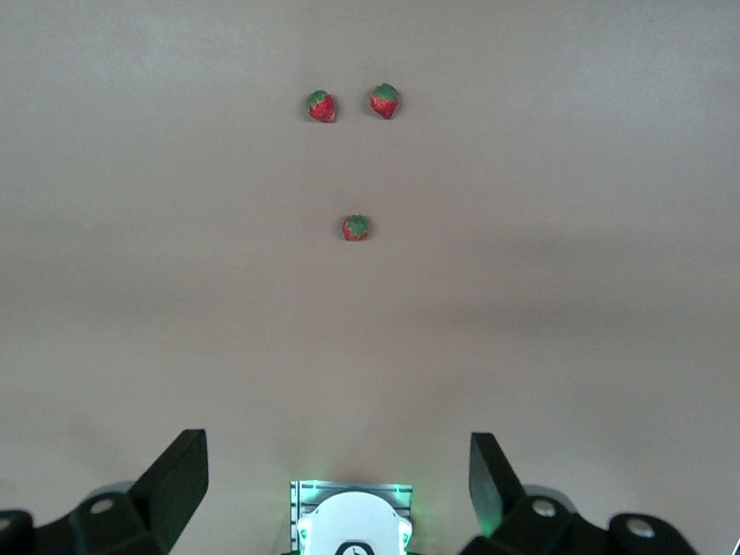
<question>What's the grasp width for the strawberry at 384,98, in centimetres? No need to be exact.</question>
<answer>3 cm</answer>
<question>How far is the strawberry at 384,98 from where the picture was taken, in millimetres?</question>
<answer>498 mm</answer>
